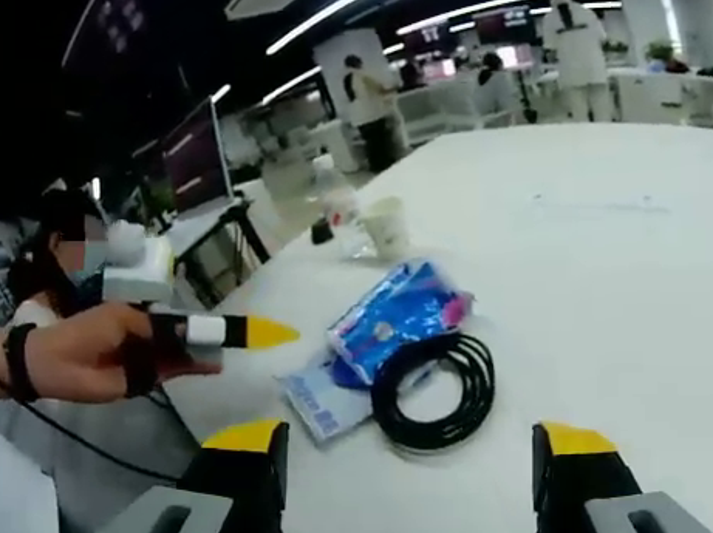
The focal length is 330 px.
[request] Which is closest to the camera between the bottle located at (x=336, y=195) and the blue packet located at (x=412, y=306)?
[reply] blue packet
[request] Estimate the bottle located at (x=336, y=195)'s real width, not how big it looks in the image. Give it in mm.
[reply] 60
